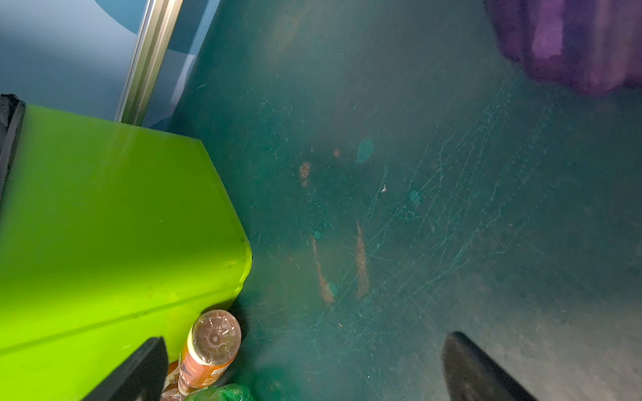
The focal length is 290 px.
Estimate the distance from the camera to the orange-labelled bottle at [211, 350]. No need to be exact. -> 12 inches
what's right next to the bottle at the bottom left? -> A bright green box-like object is right beside it.
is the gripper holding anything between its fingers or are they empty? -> The gripper fingers are apart with nothing between them.
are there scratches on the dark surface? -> Yes, lots of them.
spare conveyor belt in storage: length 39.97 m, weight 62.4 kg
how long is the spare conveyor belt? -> The spare conveyor belt is 39.97 m long.
